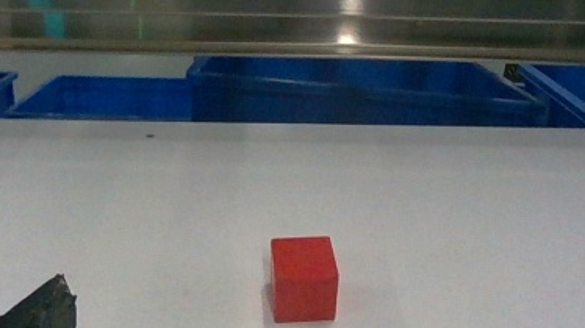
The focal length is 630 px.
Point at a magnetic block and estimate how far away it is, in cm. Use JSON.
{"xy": [302, 277], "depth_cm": 34.8}
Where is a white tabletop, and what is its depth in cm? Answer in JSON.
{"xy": [518, 244], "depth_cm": 43.5}
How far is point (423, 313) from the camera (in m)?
0.371
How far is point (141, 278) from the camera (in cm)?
39.3
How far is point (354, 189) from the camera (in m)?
0.487
